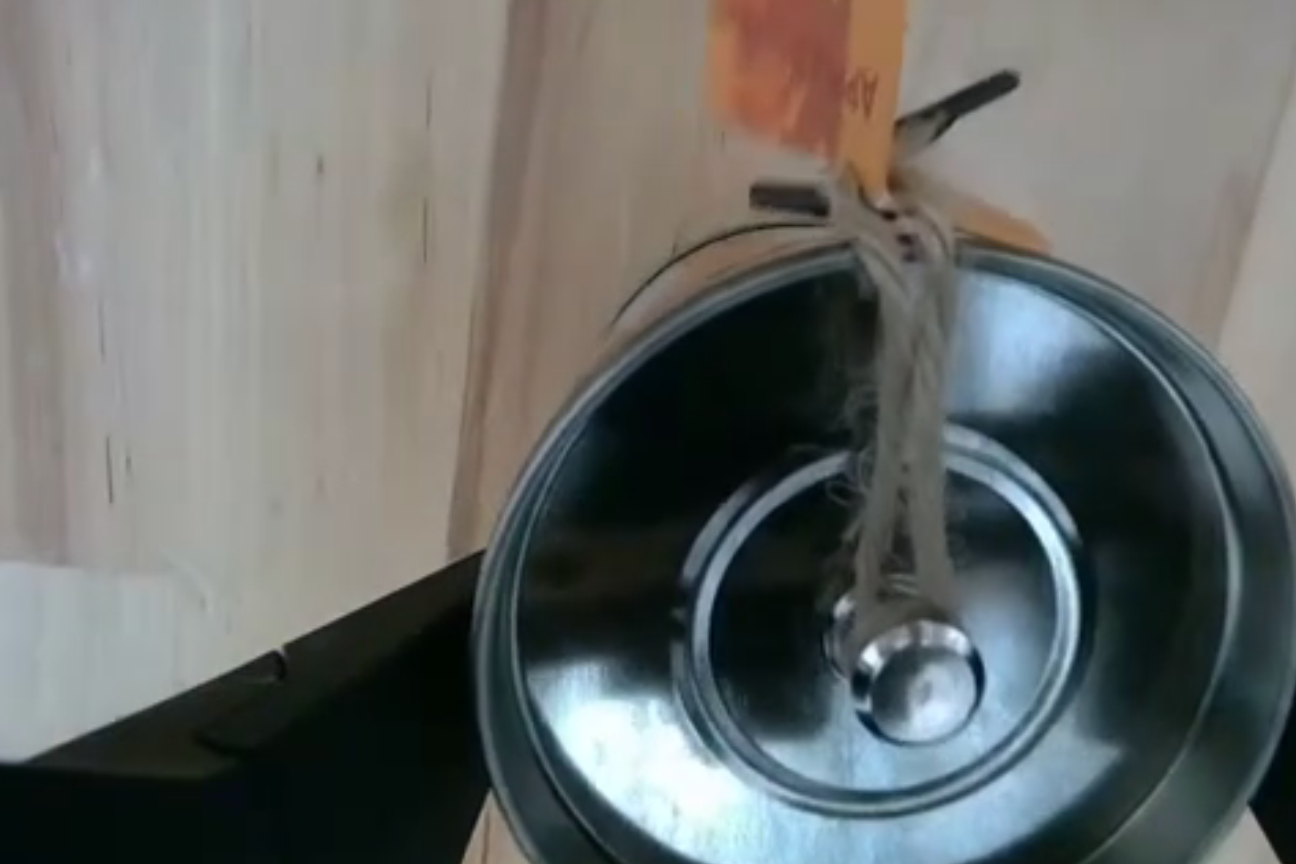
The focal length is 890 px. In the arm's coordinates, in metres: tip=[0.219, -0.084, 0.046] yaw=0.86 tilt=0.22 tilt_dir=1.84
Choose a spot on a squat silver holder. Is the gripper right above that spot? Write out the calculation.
Squat silver holder: pixel (895, 616)
Spot straight below the gripper: (860, 588)
Error right in the image: about -0.004 m
Error up in the image: about 0.010 m (as if seen from straight overhead; perspective puts the point's pixel below the landing spot)
Image right, in the arm's axes = (cos(yaw), sin(yaw)) = (cos(0.86), sin(0.86)) = (0.652, 0.758)
Image up, in the arm's axes = (-sin(yaw), cos(yaw)) = (-0.758, 0.652)
Move = error right * image right + error up * image up = -0.004 * (0.652, 0.758) + 0.010 * (-0.758, 0.652) = (-0.010, 0.003) m
Target = tip + move = (0.219, -0.084) + (-0.010, 0.003) = (0.209, -0.081) m
Length of the move = sqrt((-0.010)^2 + 0.003^2) = 0.010 m
Lined up (within 0.02 m)? 0.010 < 0.02, so yes
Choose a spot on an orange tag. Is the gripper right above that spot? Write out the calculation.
Orange tag: pixel (799, 34)
Spot straight below the gripper: (860, 588)
Error right in the image: about 0.000 m
Error up in the image: about 0.079 m
Image right, in the arm's axes = (cos(yaw), sin(yaw)) = (cos(0.86), sin(0.86)) = (0.652, 0.758)
Image up, in the arm's axes = (-sin(yaw), cos(yaw)) = (-0.758, 0.652)
Move = error right * image right + error up * image up = 0.000 * (0.652, 0.758) + 0.079 * (-0.758, 0.652) = (-0.060, 0.052) m
Target = tip + move = (0.219, -0.084) + (-0.060, 0.052) = (0.159, -0.032) m
Length of the move = sqrt((-0.060)^2 + 0.052^2) = 0.079 m
Lined up (within 0.02 m)? 0.079 >= 0.02, so no
